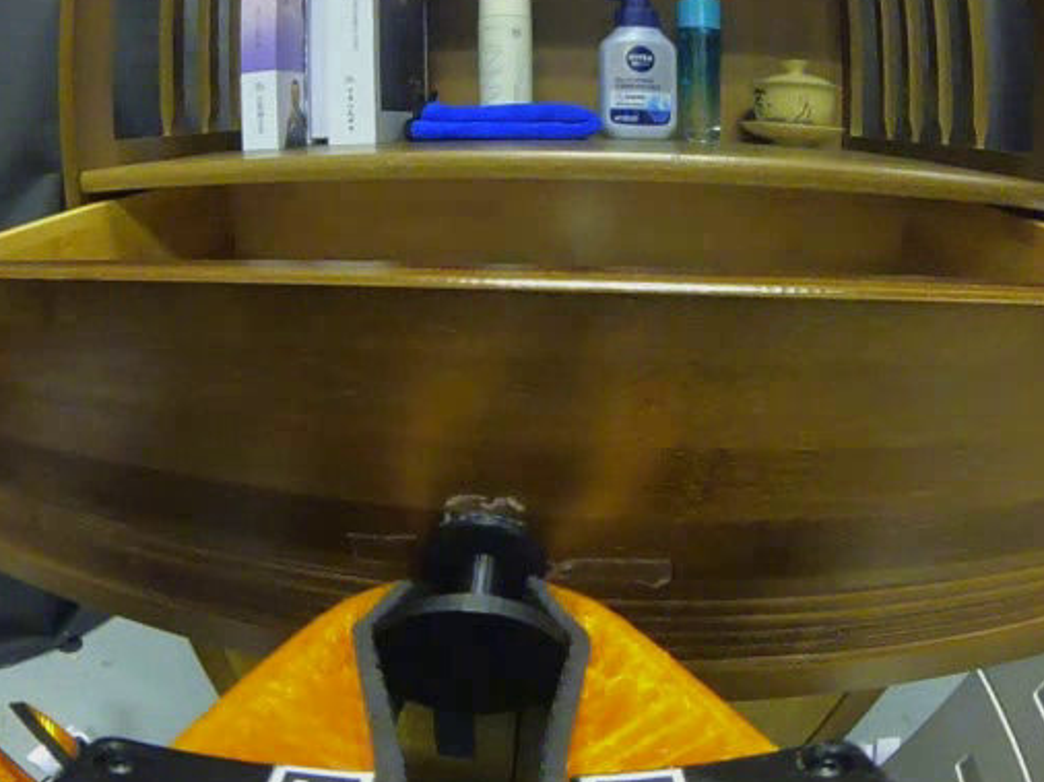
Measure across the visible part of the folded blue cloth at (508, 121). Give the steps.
True span ≈ 13.8 cm
Opposite edges: (409, 121), (601, 121)
Span in the image = 601 − 409 = 192 px
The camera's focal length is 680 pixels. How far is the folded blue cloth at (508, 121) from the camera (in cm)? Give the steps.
Depth = focal length × true span / span in the image = 680 × 13.8 / 192 = 48.9 cm
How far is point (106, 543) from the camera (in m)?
0.17
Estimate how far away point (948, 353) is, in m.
0.13
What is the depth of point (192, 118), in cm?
46.0
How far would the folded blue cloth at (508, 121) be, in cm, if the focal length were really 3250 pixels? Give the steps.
Depth = focal length × true span / span in the image = 3250 × 13.8 / 192 = 233.6 cm
